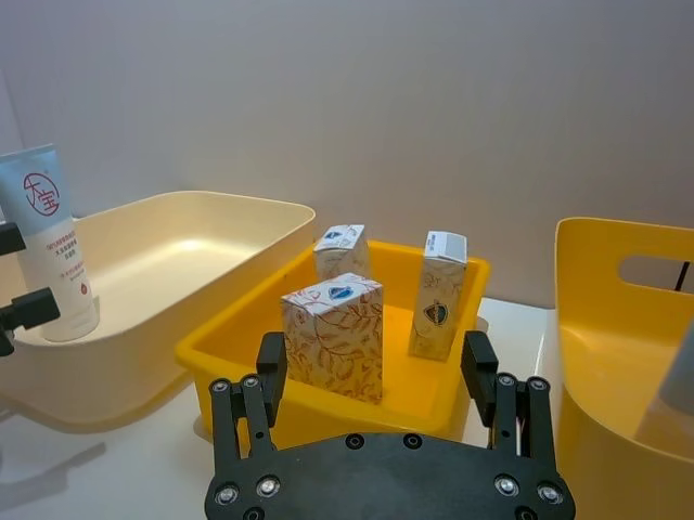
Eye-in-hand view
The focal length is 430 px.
For the point at (285, 218) versus the point at (111, 488), the deeper object is the point at (285, 218).
For the point at (24, 28) versus the point at (72, 339), the deeper object is the point at (24, 28).
For the point at (497, 92) versus the point at (162, 186), the deeper object is the point at (162, 186).
